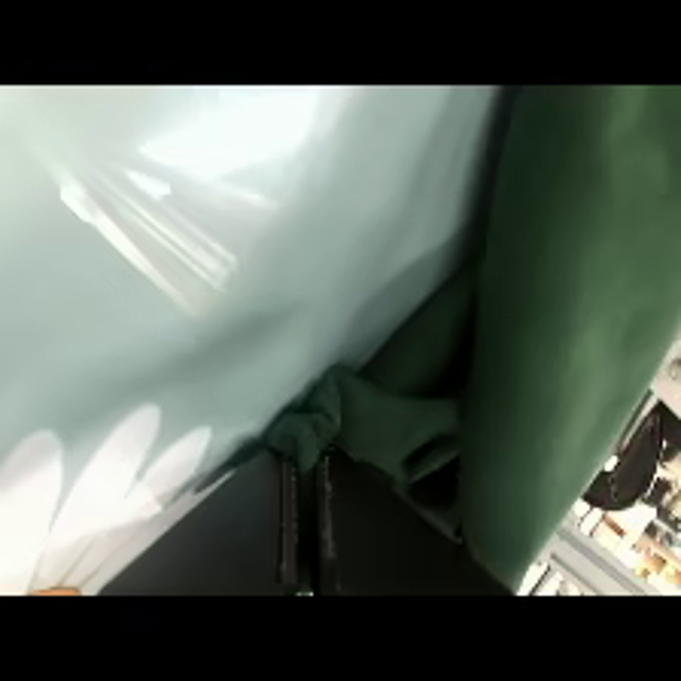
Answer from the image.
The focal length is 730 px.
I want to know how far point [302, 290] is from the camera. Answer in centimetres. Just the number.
16.3
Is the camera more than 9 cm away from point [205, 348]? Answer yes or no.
yes
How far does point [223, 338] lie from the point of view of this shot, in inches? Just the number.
6.0
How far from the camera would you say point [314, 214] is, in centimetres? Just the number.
15.1
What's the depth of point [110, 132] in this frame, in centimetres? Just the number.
10.5
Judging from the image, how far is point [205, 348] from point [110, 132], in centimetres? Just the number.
5.4
